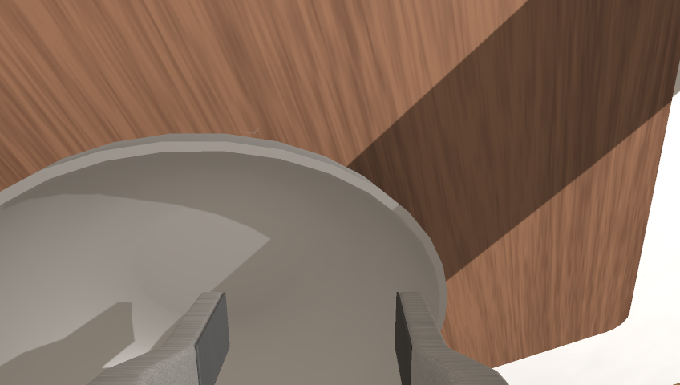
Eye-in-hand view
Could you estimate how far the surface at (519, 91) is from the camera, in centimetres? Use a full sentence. The distance between the lens and the surface at (519, 91) is 18.1 centimetres.
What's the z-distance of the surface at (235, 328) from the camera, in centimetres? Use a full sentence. The camera sees the surface at (235, 328) at a depth of 22.9 centimetres.
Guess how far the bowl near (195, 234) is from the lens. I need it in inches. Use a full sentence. In this image, the depth of the bowl near (195, 234) is roughly 7.5 inches.
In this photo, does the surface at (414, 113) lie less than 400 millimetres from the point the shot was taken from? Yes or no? yes
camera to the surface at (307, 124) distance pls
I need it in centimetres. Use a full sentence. Looking through the camera, the surface at (307, 124) is about 17.4 centimetres away.
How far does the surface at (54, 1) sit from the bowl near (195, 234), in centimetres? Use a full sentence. The 3D distance between the bowl near (195, 234) and the surface at (54, 1) comes to 9.5 centimetres.
